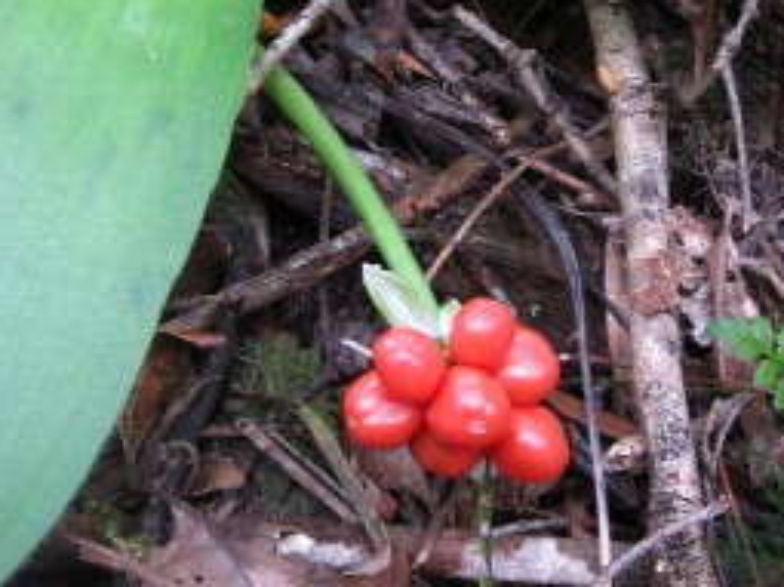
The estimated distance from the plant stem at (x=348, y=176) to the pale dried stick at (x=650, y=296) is 59 mm.
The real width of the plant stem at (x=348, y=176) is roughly 5 mm.
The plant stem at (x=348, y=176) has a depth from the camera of 310 mm.
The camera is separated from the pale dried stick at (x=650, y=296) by 327 mm.
